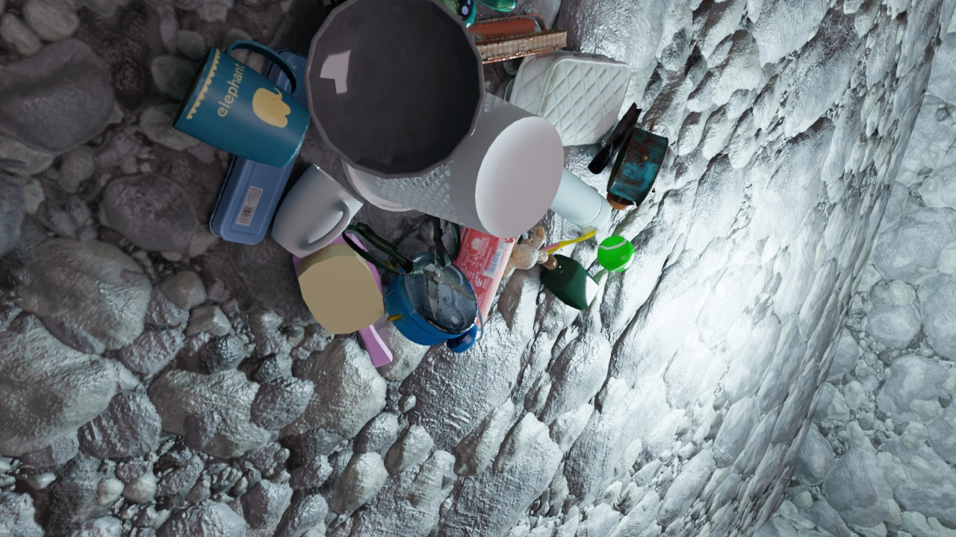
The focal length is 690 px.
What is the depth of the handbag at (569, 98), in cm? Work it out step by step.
Endpoints: (508, 98), (624, 98)
Physical size ≈ 16.6 cm
Size in the image = 624 - 508 = 116 px
Distance from the camera = focal length × physical size / size in the image = 690 × 16.6 / 116 = 98.7 cm
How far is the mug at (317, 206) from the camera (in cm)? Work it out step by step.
Endpoints: (338, 182), (286, 250)
Physical size ≈ 9.3 cm
Size in the image = √((338 - 286)² + (250 - 182)²) = 86 px
Distance from the camera = focal length × physical size / size in the image = 690 × 9.3 / 86 = 74.6 cm
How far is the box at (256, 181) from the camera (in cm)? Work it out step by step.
Endpoints: (301, 55), (231, 243)
Physical size ≈ 21.1 cm
Size in the image = √((301 - 231)² + (243 - 55)²) = 201 px
Distance from the camera = focal length × physical size / size in the image = 690 × 21.1 / 201 = 72.4 cm
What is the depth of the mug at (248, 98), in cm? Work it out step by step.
Endpoints: (194, 76), (308, 127)
Physical size ≈ 11.7 cm
Size in the image = √((308 - 194)² + (127 - 76)²) = 125 px
Distance from the camera = focal length × physical size / size in the image = 690 × 11.7 / 125 = 64.6 cm
